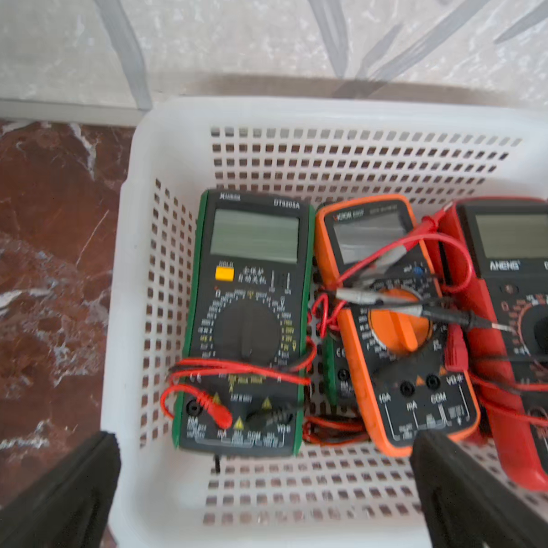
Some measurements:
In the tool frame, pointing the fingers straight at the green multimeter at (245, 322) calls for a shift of 1.3 cm left and 3.1 cm down.
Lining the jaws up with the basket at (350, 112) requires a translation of 6.3 cm right and 8.5 cm up.
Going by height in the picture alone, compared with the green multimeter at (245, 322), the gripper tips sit lower.
